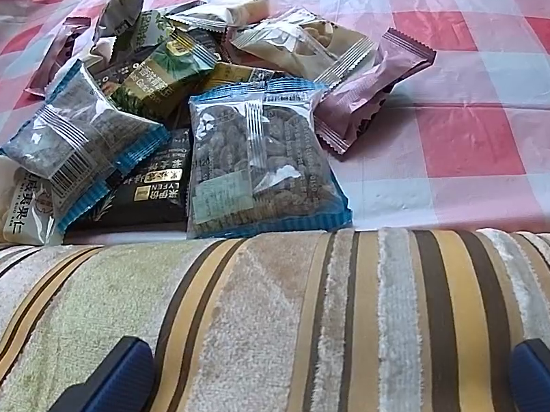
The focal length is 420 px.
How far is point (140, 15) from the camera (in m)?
0.28
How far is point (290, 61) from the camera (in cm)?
25.4
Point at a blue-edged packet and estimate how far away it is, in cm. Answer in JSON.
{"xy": [257, 158], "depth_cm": 19.6}
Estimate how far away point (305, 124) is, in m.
0.20
